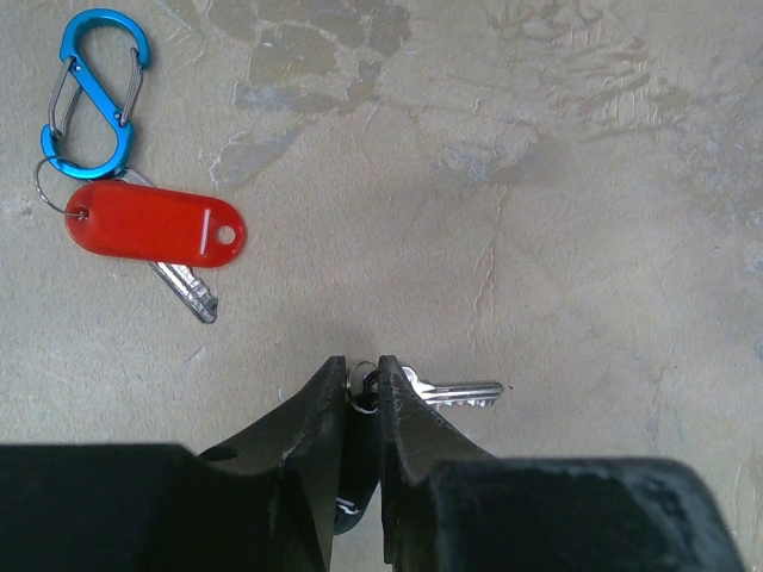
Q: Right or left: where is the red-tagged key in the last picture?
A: left
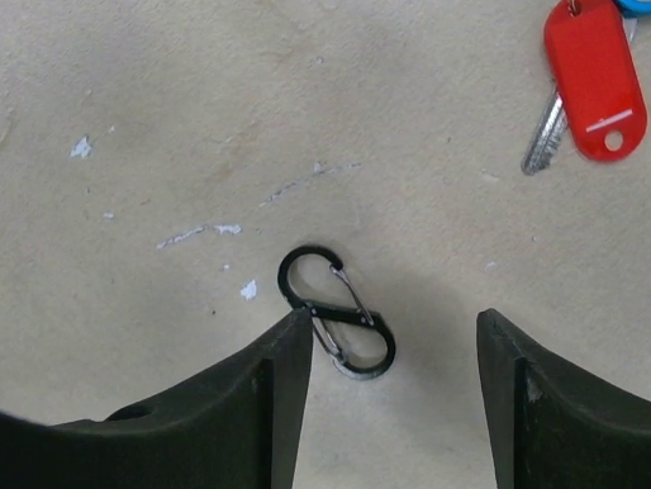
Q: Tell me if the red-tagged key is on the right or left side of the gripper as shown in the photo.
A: right
